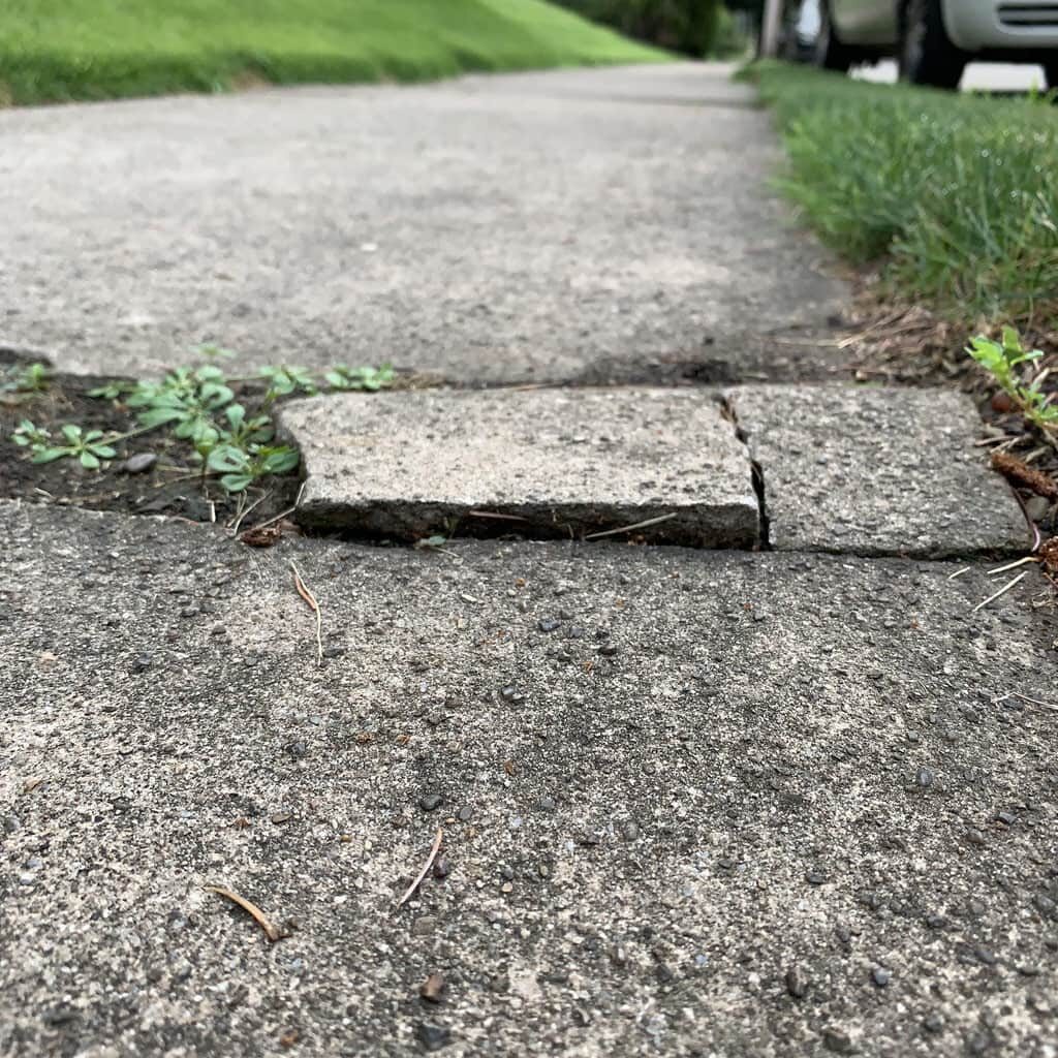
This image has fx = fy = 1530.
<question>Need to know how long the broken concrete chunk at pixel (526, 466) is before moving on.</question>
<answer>Roughly 6.2 inches at its longest.</answer>
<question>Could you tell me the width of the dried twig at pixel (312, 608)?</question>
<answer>Looks like 0.1 inches.</answer>
